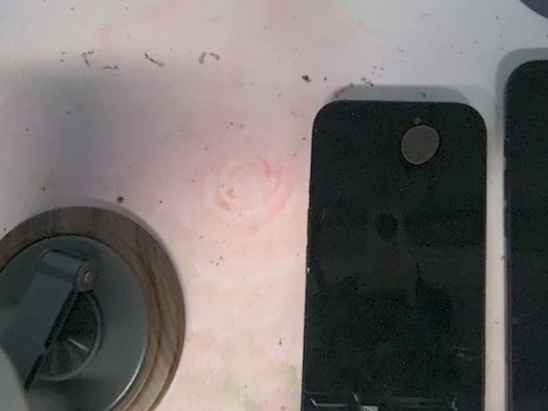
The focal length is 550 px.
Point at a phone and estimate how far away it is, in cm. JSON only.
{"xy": [396, 209], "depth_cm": 22.8}
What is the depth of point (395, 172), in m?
0.230
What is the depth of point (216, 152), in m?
0.243
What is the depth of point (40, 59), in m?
0.255
